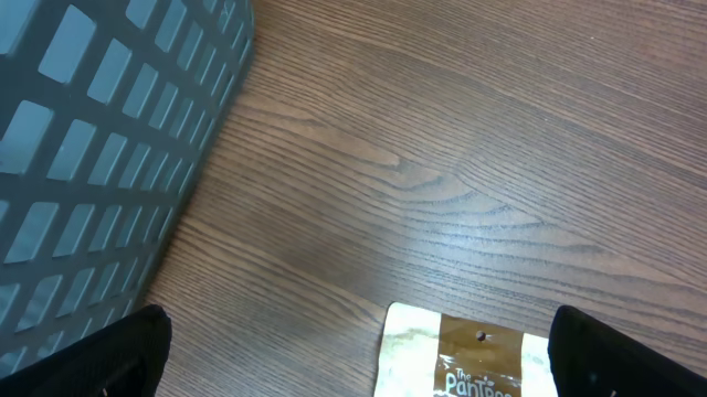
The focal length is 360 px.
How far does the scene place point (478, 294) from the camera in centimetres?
30.1

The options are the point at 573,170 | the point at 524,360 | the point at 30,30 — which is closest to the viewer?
the point at 30,30

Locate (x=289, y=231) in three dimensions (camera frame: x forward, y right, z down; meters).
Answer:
(0.309, -0.056, 0.027)

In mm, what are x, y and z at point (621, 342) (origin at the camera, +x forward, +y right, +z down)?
(74, 56, 30)

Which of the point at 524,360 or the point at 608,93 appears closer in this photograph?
the point at 524,360

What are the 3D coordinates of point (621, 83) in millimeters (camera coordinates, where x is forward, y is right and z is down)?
(315, 236, -103)

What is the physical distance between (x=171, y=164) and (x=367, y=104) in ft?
0.55

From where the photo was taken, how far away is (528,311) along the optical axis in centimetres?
29.9

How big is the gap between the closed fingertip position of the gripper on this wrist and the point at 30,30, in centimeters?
15.2

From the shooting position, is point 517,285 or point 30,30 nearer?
point 30,30

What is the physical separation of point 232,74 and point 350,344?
24.6 centimetres

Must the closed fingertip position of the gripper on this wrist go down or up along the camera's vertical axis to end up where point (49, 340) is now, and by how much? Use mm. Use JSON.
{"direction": "down", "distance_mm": 46}

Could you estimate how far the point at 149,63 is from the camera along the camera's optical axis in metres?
0.19

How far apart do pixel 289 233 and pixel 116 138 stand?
0.15m

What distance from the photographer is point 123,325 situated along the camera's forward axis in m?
0.08

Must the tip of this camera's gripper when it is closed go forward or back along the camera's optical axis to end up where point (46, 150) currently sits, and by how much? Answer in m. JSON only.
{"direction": "forward", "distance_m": 0.057}

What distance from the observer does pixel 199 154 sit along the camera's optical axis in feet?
0.98

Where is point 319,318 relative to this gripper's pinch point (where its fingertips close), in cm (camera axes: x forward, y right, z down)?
(20.6, -2.8, 6.6)

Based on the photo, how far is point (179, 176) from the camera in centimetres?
27.9

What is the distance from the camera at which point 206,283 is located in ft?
1.00

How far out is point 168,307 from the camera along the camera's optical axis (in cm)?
30.5

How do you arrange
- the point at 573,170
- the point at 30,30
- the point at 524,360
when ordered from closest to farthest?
the point at 30,30
the point at 524,360
the point at 573,170

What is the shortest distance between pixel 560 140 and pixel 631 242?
0.10 meters

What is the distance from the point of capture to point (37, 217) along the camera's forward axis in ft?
0.53

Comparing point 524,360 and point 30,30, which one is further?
point 524,360

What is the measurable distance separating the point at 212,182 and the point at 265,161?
5.0cm

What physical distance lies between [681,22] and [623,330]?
0.28 m
